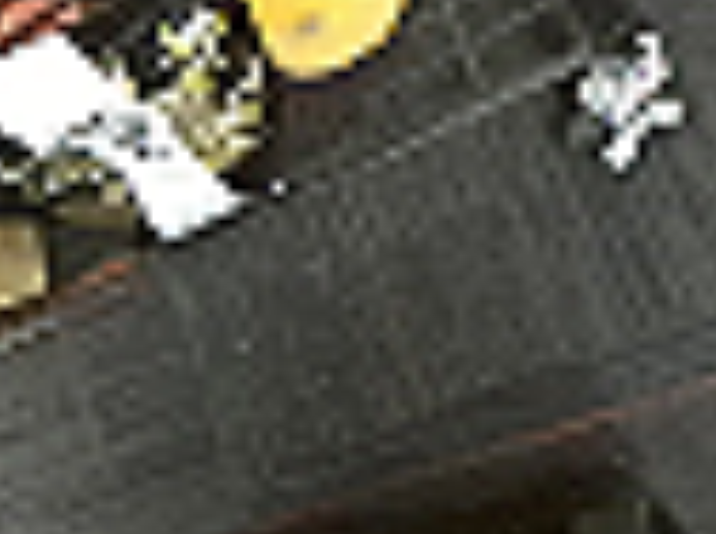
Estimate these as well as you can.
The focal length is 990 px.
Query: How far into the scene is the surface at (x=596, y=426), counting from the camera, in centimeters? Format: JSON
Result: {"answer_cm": 84.3}
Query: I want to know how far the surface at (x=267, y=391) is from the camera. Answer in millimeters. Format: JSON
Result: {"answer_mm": 941}
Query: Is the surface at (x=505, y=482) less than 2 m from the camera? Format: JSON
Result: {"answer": true}
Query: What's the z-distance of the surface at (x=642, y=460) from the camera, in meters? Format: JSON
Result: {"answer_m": 0.831}
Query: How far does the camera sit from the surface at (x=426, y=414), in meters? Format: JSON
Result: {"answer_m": 0.891}
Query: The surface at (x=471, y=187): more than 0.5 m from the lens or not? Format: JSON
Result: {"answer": true}
